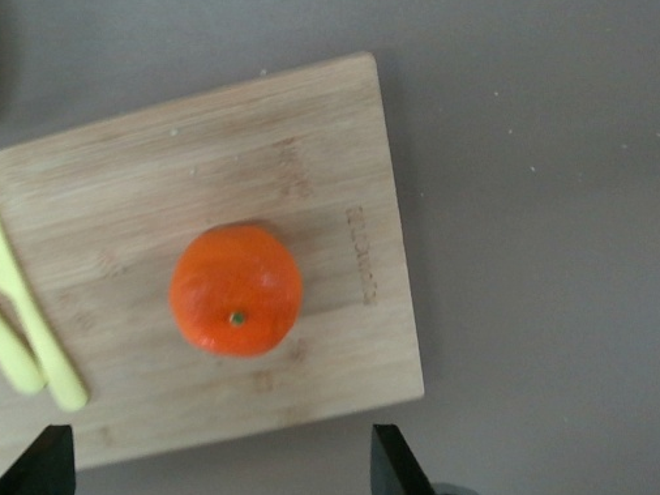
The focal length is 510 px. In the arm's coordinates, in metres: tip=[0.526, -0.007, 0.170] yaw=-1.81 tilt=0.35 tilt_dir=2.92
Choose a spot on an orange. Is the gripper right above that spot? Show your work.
Orange: pixel (235, 284)
Where the gripper would land: (233, 279)
Gap right in the picture ≈ 0.001 m
Gap up in the picture ≈ -0.003 m
Picture right, in the arm's axes = (cos(yaw), sin(yaw)) = (cos(-1.81), sin(-1.81)) = (-0.237, -0.972)
Picture up, in the arm's axes = (-sin(yaw), cos(yaw)) = (0.972, -0.237)
Move = gap right × picture right + gap up × picture up = 0.001 × (-0.237, -0.972) + (-0.003) × (0.972, -0.237) = (-0.003, 0.000) m
Target = tip + move = (0.526, -0.007) + (-0.003, 0.000) = (0.523, -0.007) m
Distance to move = √((-0.003)² + 0.000²) = 0.003 m
Lined up (within 0.02 m)? 0.003 < 0.02, so yes
